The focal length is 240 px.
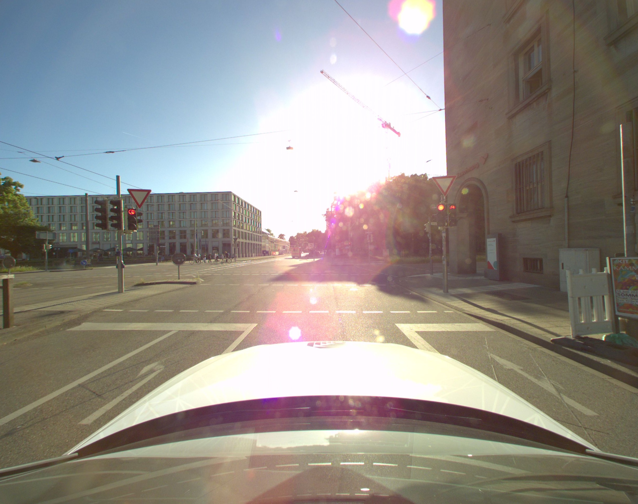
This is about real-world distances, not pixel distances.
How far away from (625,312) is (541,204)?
236 inches

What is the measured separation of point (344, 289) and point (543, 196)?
7.64 m

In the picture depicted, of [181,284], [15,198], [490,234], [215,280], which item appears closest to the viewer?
[490,234]

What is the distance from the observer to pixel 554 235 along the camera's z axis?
7.77 meters

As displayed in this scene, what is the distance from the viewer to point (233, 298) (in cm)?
821

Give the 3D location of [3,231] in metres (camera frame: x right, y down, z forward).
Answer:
(-47.81, -2.78, 35.62)

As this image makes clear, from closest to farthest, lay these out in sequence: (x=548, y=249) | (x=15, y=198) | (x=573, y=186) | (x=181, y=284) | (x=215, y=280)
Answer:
1. (x=573, y=186)
2. (x=548, y=249)
3. (x=181, y=284)
4. (x=215, y=280)
5. (x=15, y=198)

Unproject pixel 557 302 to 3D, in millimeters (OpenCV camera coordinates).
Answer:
(5977, 1294, 6090)

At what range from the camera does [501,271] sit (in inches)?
383

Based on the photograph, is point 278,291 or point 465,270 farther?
point 465,270

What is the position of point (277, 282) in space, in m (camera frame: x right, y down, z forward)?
(-2.40, 1.62, 12.33)

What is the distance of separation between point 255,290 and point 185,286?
353 centimetres

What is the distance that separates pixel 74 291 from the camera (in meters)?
10.1

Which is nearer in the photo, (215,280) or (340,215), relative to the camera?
(215,280)

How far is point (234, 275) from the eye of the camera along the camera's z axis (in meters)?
16.3

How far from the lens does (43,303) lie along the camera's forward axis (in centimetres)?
780

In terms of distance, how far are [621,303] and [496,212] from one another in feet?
25.9

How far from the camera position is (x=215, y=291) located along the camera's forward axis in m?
9.69

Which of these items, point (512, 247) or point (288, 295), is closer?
point (288, 295)

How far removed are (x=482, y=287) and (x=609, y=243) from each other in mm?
3420

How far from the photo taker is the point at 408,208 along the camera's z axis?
42093mm

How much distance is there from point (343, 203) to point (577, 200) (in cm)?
4200

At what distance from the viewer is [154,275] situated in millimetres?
18030
